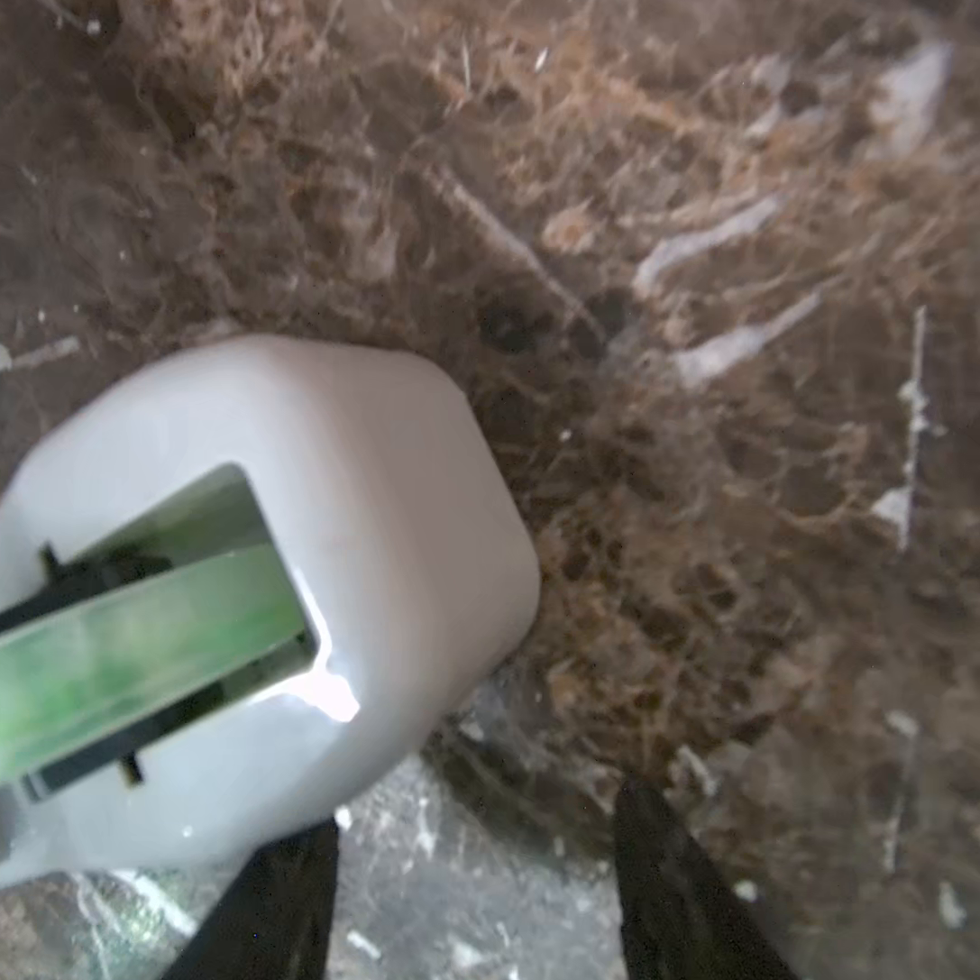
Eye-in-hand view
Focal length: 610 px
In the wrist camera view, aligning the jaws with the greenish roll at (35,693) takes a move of 48 millimetres to the left and 39 millimetres up.
